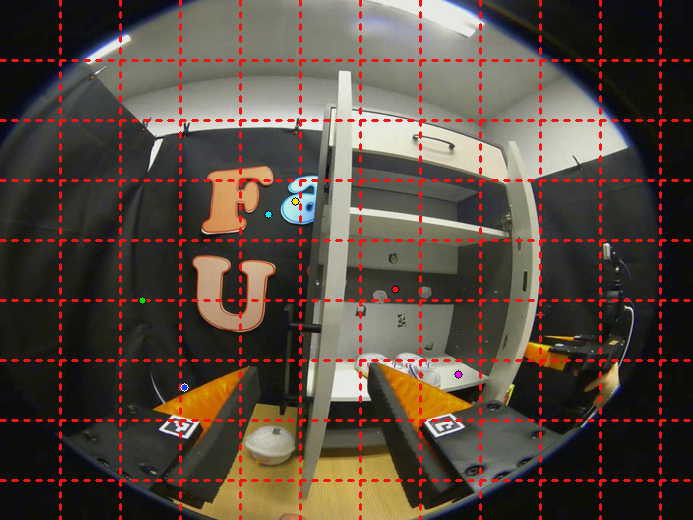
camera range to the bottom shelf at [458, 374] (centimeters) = 55
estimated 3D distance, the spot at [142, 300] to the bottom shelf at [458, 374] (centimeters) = 107
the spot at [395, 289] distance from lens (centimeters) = 71
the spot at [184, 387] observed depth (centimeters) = 61
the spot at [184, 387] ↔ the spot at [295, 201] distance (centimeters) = 95
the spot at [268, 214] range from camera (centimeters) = 77
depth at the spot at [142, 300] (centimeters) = 57
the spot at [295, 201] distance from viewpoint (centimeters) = 79
